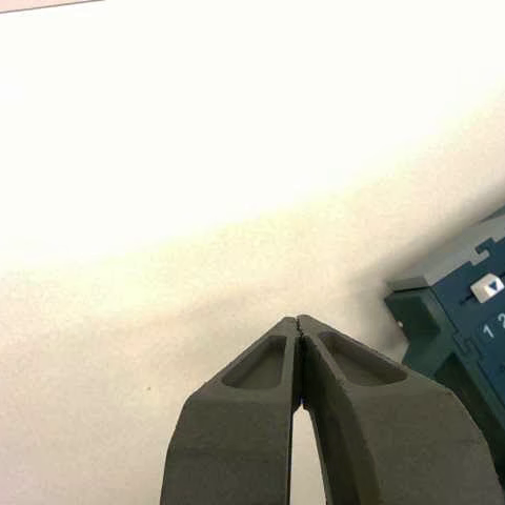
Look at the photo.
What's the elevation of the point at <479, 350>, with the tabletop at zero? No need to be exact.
Its height is 9 centimetres.
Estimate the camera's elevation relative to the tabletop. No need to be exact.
The camera is at 40 centimetres.
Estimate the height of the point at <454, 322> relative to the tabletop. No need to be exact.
It's 9 centimetres up.
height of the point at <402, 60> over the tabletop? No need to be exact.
It's 0 centimetres up.
